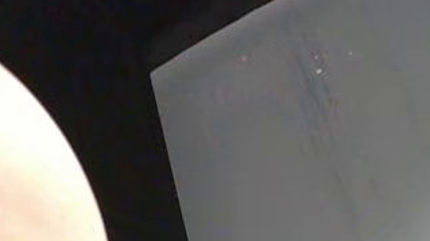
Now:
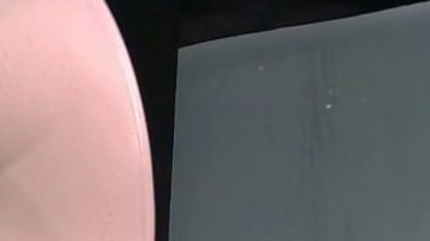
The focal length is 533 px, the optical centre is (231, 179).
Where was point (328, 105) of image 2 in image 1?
[318, 71]
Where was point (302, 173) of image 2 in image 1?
[312, 143]
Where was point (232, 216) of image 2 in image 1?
[259, 205]
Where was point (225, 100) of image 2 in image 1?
[220, 99]
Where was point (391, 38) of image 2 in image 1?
out of view
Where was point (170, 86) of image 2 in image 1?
[147, 104]
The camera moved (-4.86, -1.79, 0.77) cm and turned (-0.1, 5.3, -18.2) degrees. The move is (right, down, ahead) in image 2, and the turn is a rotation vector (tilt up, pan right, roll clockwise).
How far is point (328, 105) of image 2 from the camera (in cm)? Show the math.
In image 1: (318, 71)
Lens distortion: small
With the camera's turn undone = (318, 71) rotated by (0.1, -5.3, 18.2) degrees = (298, 96)
Shift in x = 298 - 328 = -30 px
Pixels from centre = 298 - 231 = 67 px
Depth = (focal length * move right - pixels from centre * move ahead) / shift = (533 * (-4.86) - 67 * 0.77) / (-30) = (-2590.38 - 51.59) / (-30) = -2641.97 / (-30) = 88.1 cm
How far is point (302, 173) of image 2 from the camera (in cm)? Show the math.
In image 1: (312, 143)
Lens distortion: small
With the camera's turn undone = (312, 143) rotated by (0.1, -5.3, 18.2) degrees = (270, 162)
Shift in x = 270 - 302 = -32 px
Pixels from centre = 270 - 231 = 39 px
Depth = (focal length * move right - pixels from centre * move ahead) / shift = (533 * (-4.86) - 39 * 0.77) / (-32) = (-2590.38 - 30.03) / (-32) = -2620.41 / (-32) = 81.9 cm
